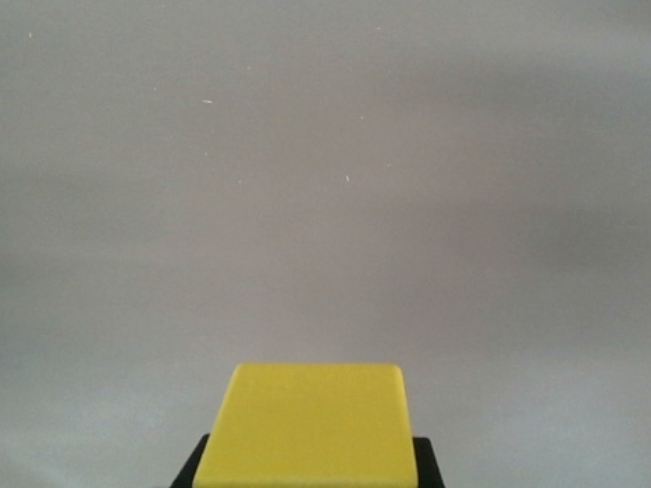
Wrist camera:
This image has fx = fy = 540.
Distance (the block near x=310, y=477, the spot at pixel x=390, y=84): 14 inches.
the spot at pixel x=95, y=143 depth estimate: 18 inches.
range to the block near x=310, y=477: 4 inches.
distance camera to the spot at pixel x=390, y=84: 17 inches.
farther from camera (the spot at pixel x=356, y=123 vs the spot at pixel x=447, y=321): The spot at pixel x=447, y=321.
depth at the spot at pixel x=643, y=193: 18 inches.
